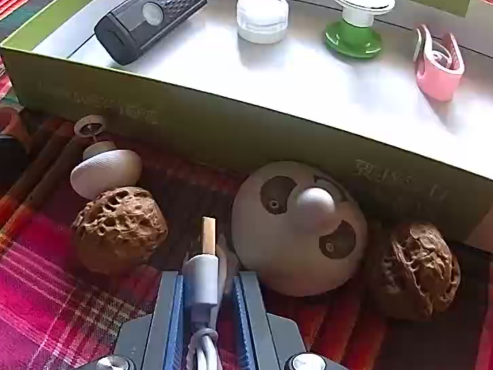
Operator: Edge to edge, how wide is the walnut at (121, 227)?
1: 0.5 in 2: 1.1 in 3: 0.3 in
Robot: 2
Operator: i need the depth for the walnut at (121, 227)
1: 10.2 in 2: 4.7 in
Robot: 2
